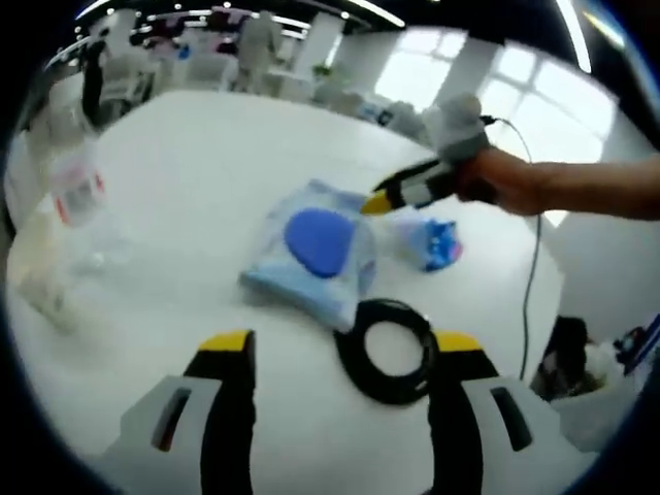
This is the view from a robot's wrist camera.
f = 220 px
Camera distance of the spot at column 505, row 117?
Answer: 163 centimetres
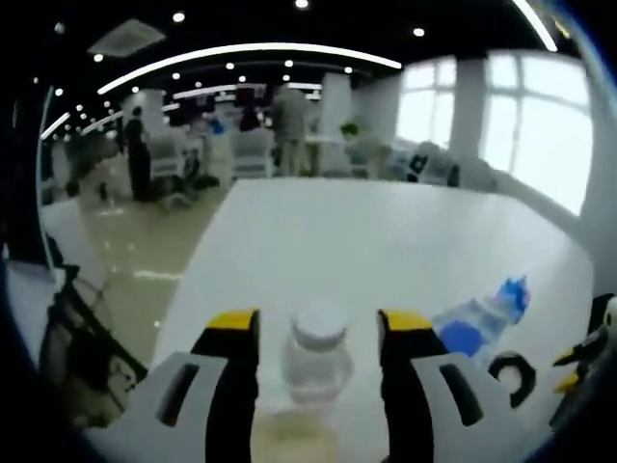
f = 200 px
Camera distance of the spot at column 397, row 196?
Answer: 83 centimetres
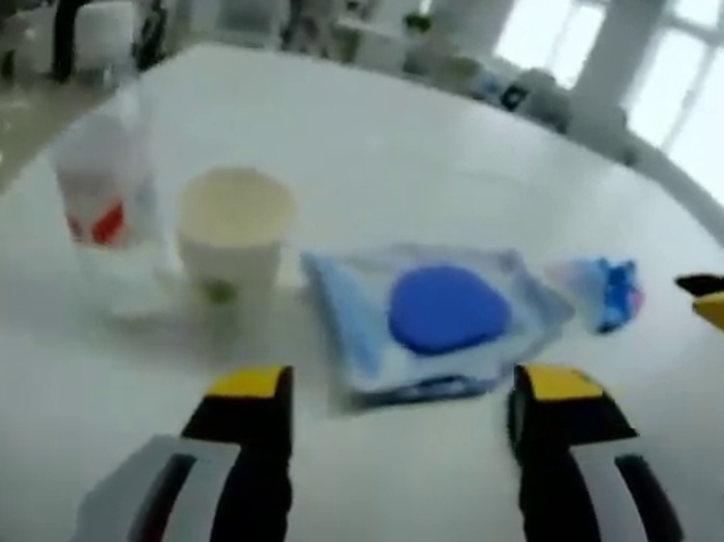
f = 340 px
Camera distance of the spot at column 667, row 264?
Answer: 49 centimetres
